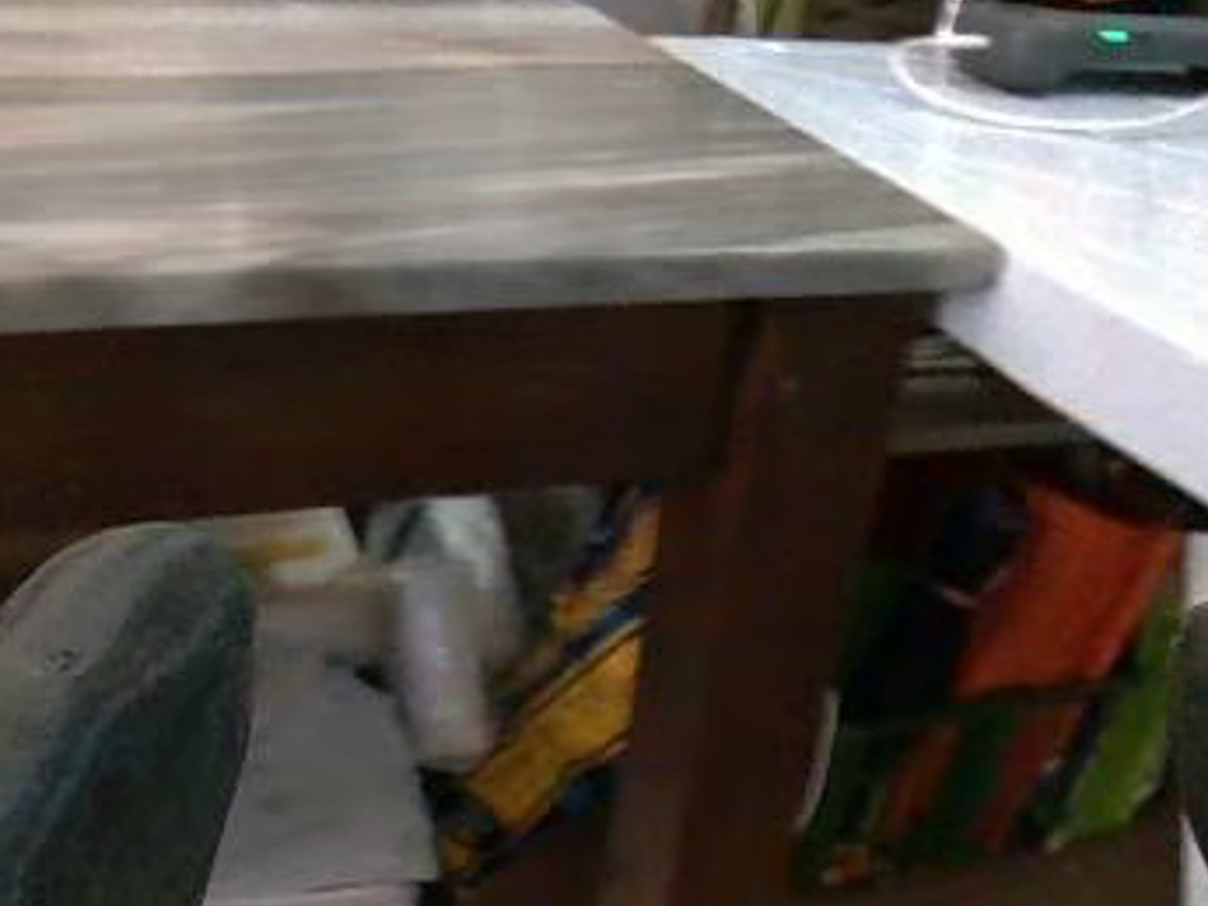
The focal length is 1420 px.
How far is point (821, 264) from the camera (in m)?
0.434
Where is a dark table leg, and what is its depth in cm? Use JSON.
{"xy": [765, 533], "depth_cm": 51.7}
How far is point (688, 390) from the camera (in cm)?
46.2
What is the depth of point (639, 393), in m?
0.452
